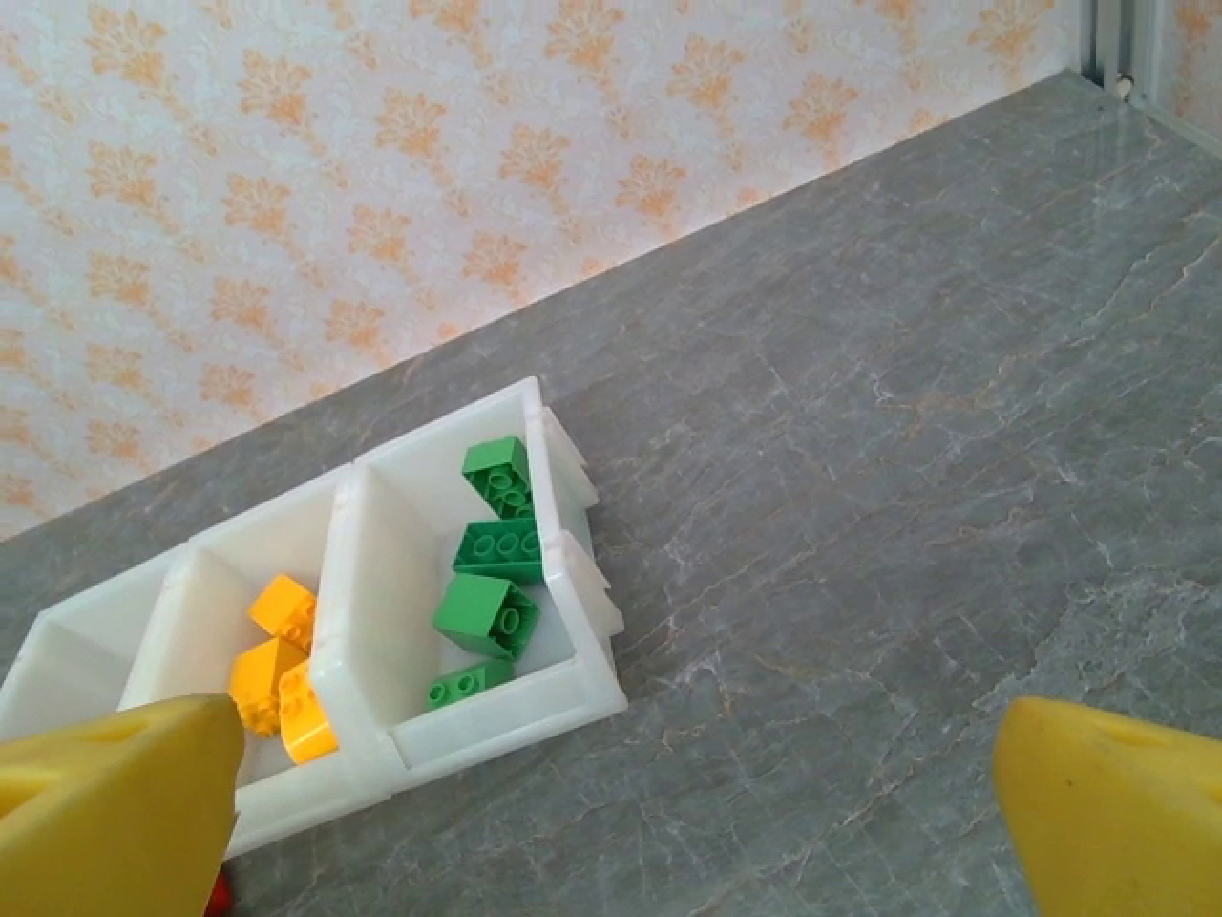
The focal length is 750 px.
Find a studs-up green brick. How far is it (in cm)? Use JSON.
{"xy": [485, 612], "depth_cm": 37.5}
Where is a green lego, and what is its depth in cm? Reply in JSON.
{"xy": [455, 686], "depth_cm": 35.8}
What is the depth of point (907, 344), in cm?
42.5
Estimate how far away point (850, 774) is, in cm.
29.1
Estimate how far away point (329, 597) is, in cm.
36.3
